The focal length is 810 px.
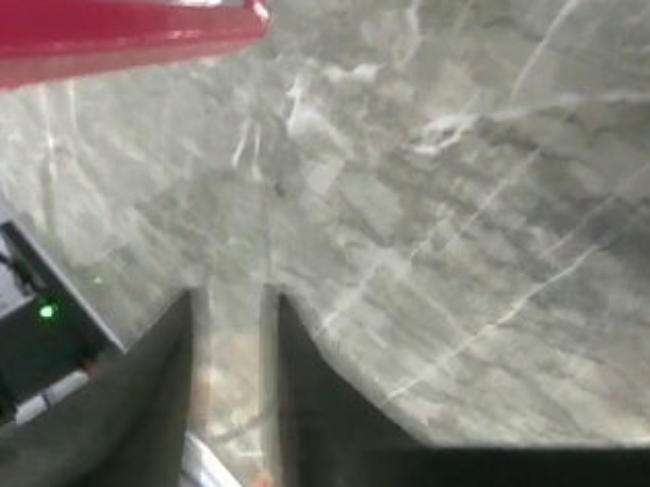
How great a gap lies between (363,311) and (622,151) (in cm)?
11.0

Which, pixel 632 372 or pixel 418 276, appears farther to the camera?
pixel 418 276

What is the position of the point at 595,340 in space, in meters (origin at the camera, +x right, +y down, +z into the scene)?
(0.051, 0.018, 0.159)

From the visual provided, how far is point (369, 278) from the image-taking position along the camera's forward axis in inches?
8.47

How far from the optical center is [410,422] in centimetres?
24.0

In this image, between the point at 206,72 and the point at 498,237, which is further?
the point at 206,72

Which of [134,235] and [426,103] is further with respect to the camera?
[134,235]

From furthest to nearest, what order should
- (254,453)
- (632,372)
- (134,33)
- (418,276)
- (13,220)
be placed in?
1. (13,220)
2. (254,453)
3. (418,276)
4. (632,372)
5. (134,33)

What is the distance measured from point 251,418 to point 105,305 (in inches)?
6.65

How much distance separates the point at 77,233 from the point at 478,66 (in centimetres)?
36.0

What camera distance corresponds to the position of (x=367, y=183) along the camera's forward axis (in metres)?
0.193

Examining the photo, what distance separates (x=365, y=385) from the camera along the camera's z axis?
253 mm

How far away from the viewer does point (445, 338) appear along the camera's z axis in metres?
0.201

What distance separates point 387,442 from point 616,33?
75mm

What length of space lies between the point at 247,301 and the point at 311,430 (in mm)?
213

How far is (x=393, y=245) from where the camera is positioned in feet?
0.649

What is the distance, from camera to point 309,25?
6.98 inches

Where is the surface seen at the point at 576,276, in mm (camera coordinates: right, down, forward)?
(46, 6, 154)

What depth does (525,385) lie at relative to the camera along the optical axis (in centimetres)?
18.4

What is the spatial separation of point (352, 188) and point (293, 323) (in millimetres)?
81

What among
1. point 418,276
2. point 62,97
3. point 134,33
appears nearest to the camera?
point 134,33

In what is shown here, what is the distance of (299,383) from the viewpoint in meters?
0.099

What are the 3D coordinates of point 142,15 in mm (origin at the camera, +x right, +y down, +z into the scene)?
(-22, -28, 97)
